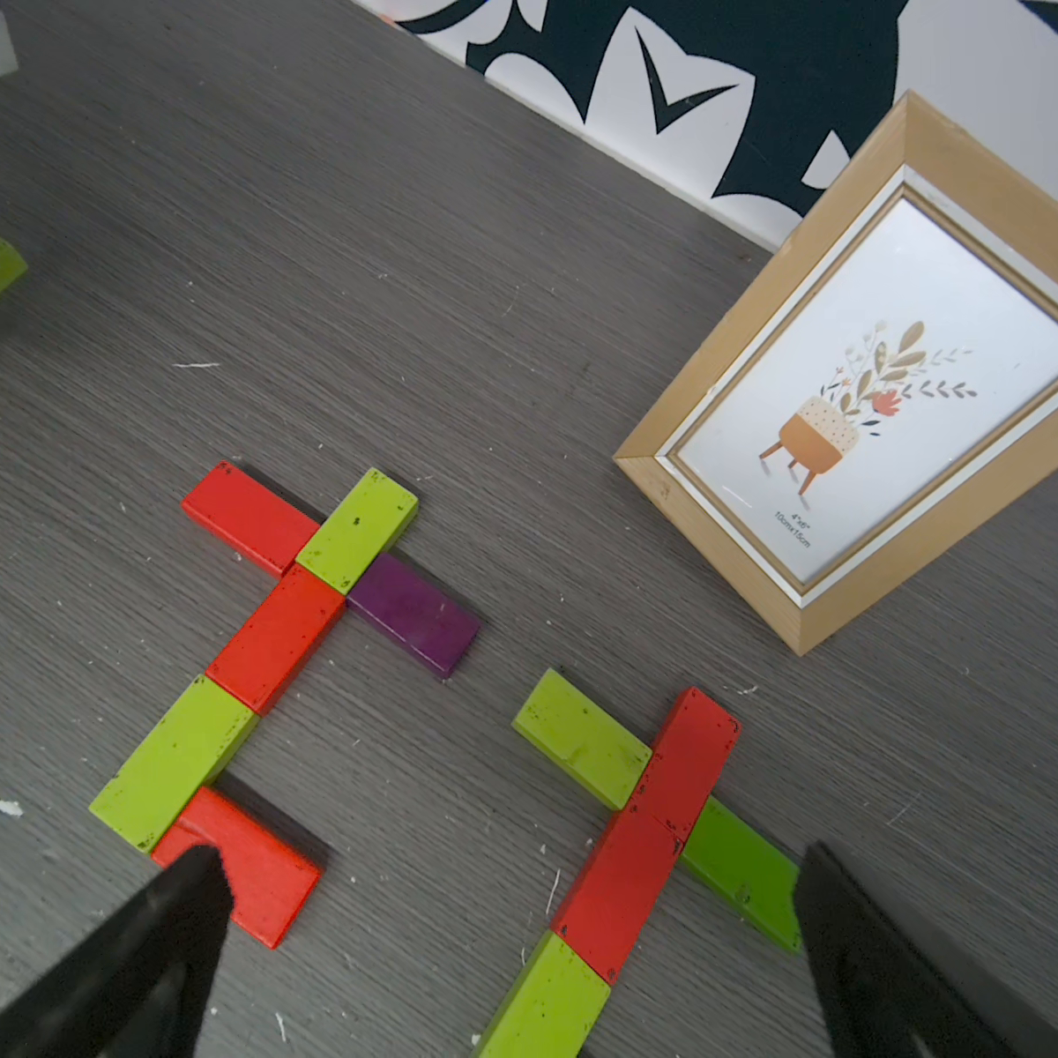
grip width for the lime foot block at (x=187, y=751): 0.029 metres.
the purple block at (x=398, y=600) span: 0.059 metres.
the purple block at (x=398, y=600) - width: 0.029 metres.
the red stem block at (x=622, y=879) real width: 0.032 metres.
